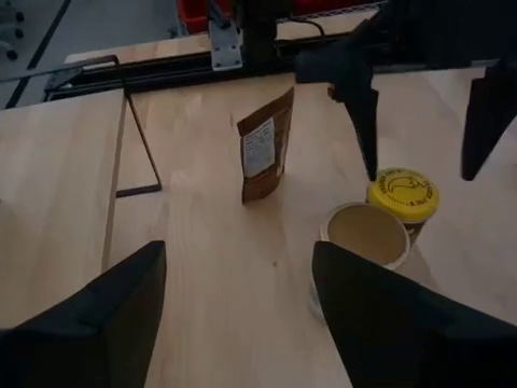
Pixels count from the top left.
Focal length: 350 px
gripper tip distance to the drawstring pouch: not in this picture
